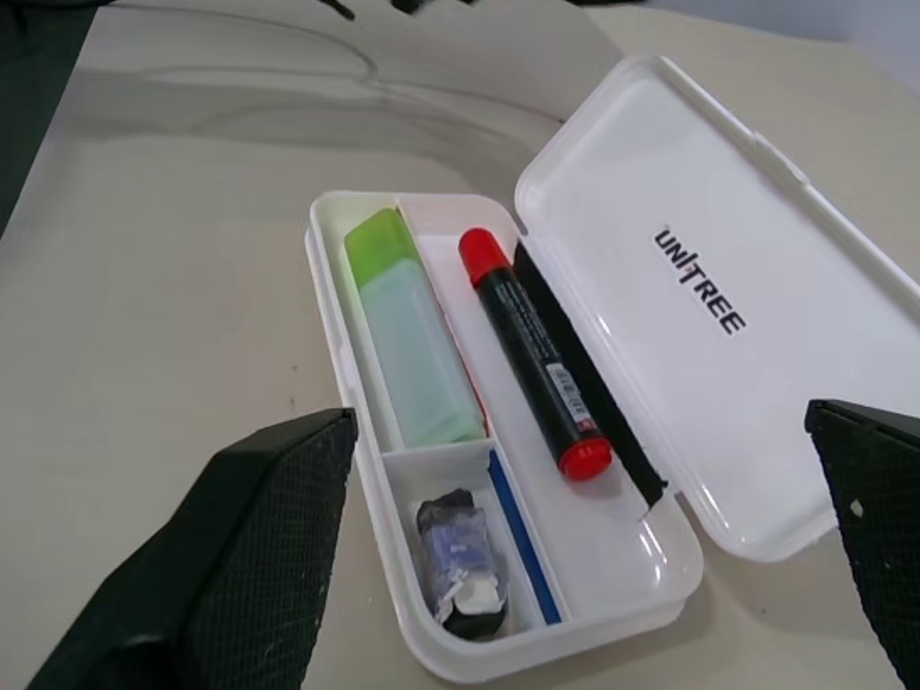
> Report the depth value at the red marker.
approx. 221 mm
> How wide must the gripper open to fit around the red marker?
approx. 17 mm
